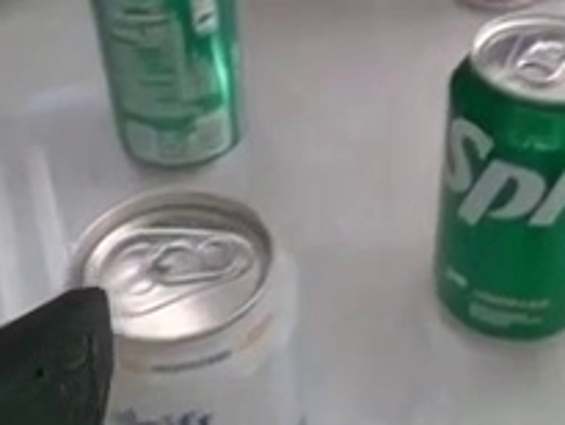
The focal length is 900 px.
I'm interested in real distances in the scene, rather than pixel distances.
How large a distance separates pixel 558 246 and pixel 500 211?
0.091 ft

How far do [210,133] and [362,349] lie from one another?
13.6 centimetres

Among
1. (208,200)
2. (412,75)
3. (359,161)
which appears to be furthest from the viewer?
(412,75)

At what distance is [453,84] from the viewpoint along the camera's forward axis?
1.019 feet

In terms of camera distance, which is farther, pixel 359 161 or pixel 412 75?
pixel 412 75

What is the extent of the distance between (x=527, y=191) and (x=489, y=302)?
63 millimetres

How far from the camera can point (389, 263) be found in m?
0.402

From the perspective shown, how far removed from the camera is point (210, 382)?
0.229 metres

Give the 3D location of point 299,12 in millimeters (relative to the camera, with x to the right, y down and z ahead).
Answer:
(12, -127, 561)

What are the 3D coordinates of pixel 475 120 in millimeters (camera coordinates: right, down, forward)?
(66, -32, 301)

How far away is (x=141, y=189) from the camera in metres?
0.448

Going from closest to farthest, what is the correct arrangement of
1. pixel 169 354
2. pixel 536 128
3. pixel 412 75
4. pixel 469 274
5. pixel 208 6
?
pixel 169 354
pixel 536 128
pixel 469 274
pixel 208 6
pixel 412 75

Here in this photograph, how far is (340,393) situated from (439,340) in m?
0.048

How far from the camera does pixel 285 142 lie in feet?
1.535

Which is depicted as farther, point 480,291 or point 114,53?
point 114,53

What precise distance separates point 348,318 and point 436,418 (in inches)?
2.32

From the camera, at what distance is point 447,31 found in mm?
537

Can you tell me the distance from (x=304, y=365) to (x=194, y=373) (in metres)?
0.144

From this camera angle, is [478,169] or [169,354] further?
[478,169]

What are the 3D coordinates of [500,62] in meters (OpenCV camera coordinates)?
(0.075, -0.052, 0.300)

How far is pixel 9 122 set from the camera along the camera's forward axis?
1.623 ft

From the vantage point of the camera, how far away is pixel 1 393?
0.080 m

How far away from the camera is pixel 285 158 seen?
0.459 m
